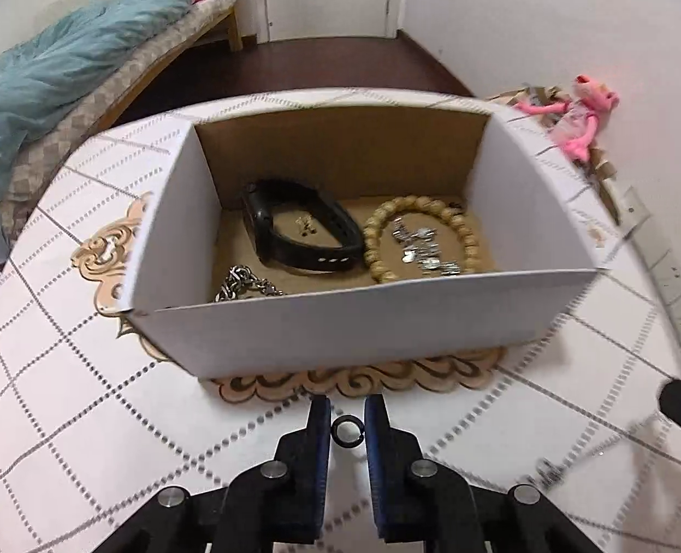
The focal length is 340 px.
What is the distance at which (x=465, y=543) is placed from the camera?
1.71 inches

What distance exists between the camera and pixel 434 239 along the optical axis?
0.201 m

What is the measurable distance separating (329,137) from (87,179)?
0.261 meters

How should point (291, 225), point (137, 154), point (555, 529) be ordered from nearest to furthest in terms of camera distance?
point (555, 529) → point (291, 225) → point (137, 154)

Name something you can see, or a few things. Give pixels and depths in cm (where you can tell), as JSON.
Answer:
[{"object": "silver chain", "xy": [247, 287]}, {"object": "open white cardboard box", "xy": [343, 323], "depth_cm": 11.4}, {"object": "wooden bead bracelet", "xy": [422, 241]}, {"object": "small black ring", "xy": [347, 429]}, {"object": "black wristband", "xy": [302, 233]}]

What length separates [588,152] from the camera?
0.612m

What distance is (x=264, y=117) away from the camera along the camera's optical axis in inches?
6.59

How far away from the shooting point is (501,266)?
0.187 metres

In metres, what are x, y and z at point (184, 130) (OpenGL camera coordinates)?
(-0.083, 0.081, -0.155)

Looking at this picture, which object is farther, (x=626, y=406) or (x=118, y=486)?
(x=626, y=406)

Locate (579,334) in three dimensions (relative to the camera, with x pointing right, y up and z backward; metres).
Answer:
(0.148, -0.031, -0.167)

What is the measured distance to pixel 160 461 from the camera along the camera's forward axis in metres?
0.126

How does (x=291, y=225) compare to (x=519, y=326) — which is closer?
(x=519, y=326)

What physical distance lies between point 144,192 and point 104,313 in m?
0.114

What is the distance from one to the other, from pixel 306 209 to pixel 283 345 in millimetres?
109

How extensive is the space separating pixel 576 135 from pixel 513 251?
2.157 ft

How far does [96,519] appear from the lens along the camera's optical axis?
0.336ft

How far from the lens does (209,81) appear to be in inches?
57.98
